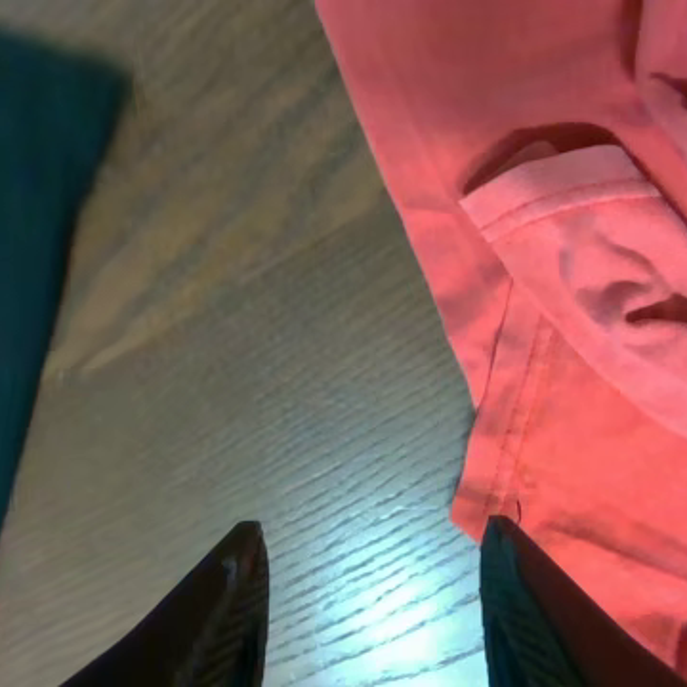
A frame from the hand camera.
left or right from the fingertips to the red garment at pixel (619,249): right
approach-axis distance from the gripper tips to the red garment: 11.2 cm
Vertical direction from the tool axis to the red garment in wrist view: up
